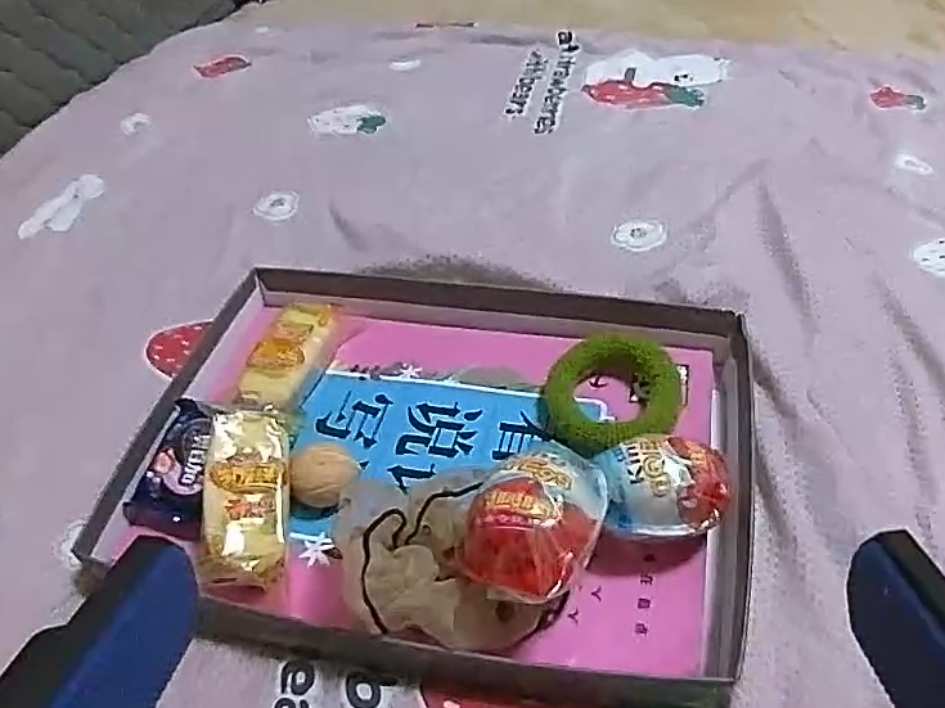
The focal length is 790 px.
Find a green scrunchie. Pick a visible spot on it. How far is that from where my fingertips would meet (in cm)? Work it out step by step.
Where the fingertips would meet: pixel (534, 530), depth: about 12.9 cm
Green scrunchie: pixel (638, 362), depth: about 42.7 cm
Forward = object depth - fingertip depth = 42.7 - 12.9 = 29.8 cm
Right of the fingertips: about 5.9 cm
Down from the fingertips: about -0.9 cm
Total distance = sqrt(forward^2 + right^2 + down^2) = sqrt(29.8^2 + 5.9^2 + (-0.9)^2) = 30.4 cm
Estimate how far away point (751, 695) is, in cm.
28.4
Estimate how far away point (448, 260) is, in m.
0.510
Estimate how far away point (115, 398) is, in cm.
43.2
